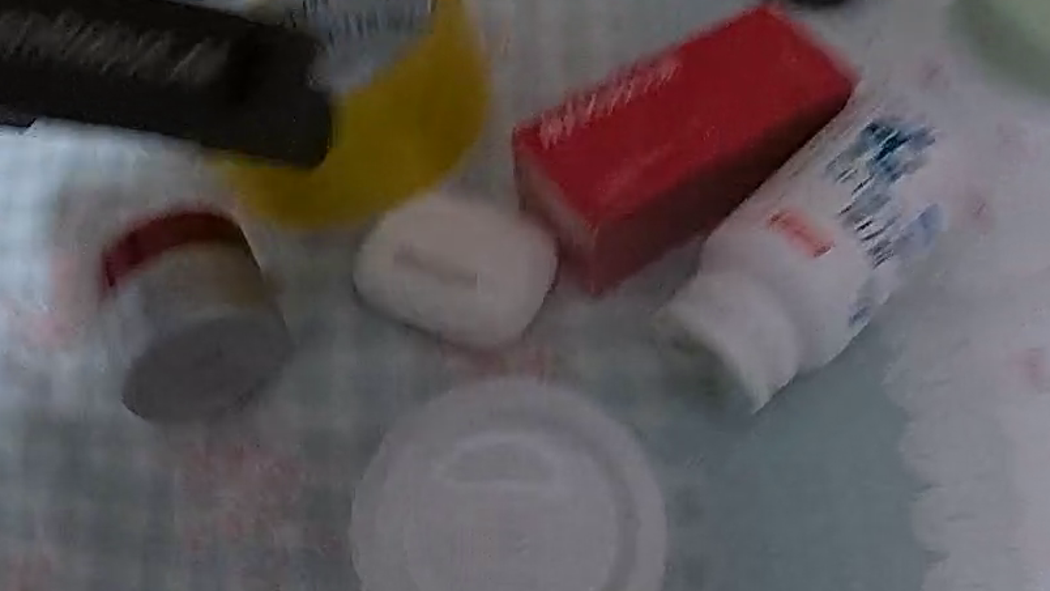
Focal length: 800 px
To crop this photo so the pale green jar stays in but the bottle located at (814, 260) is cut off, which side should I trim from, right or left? Left.
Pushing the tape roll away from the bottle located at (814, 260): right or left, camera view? Left.
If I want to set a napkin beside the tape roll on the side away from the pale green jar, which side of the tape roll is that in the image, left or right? Left.
